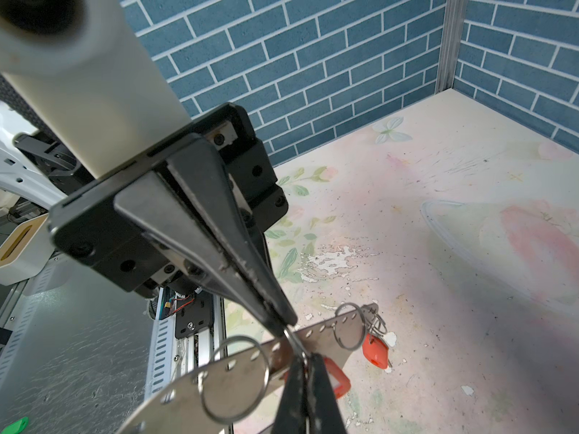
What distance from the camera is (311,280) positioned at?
17.04 inches

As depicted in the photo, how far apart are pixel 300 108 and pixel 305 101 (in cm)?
1.9

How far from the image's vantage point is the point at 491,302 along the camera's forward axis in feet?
1.07

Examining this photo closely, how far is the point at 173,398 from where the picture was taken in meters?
0.09

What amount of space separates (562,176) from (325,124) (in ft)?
1.68

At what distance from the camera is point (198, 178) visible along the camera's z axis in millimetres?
94

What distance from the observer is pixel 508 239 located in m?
0.37

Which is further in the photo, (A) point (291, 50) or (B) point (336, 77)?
(B) point (336, 77)

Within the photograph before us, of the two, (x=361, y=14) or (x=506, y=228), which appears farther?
(x=361, y=14)

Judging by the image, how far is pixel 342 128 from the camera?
0.72m

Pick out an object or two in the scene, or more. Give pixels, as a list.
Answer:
- keyring (205, 407)
- keys (338, 378)

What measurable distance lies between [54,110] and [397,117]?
0.71 metres

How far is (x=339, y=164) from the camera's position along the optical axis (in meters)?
0.60

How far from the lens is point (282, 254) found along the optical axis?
48.8cm

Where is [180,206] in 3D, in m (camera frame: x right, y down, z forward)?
(-0.039, -0.003, 0.091)

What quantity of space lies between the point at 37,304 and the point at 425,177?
3.096 ft

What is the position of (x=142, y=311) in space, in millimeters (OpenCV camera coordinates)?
(-295, 181, 506)
